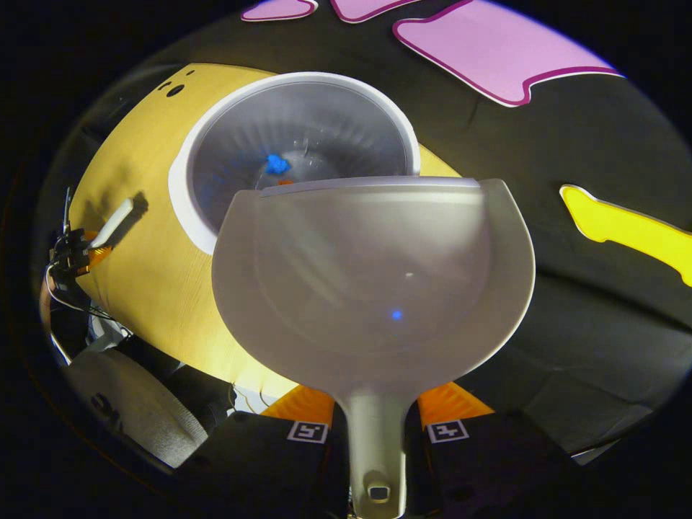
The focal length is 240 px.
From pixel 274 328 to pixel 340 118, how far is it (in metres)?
0.283

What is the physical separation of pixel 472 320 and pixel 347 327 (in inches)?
3.33

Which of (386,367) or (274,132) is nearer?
(386,367)

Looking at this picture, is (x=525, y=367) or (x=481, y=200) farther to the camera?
(x=525, y=367)

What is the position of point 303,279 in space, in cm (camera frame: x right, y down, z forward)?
(-3.1, 1.6, 16.6)

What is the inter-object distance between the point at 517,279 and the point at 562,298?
592mm

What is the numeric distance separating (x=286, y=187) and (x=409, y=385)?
6.87 inches

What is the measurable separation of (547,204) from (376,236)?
347 millimetres

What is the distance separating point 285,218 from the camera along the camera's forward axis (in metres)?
0.171

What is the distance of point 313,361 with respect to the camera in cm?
12.2

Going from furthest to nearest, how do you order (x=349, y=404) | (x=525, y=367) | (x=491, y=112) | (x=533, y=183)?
(x=525, y=367) > (x=533, y=183) > (x=491, y=112) > (x=349, y=404)

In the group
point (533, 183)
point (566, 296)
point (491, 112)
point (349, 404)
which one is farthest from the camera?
point (566, 296)

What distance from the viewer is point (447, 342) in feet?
0.416

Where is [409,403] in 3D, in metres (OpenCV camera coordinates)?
(0.027, 0.076, 0.085)

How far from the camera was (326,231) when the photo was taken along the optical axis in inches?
6.59

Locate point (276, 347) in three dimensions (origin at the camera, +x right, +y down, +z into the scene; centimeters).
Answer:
(-4.2, 5.7, 12.2)

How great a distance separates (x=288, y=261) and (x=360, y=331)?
0.255 ft

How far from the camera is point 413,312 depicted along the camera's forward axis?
150mm

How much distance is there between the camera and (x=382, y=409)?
0.273 feet

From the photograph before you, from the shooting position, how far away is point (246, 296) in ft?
0.462

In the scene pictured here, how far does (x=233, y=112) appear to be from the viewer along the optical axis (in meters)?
0.178

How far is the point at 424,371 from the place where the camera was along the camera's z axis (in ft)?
0.354

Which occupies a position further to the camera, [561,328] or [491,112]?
[561,328]
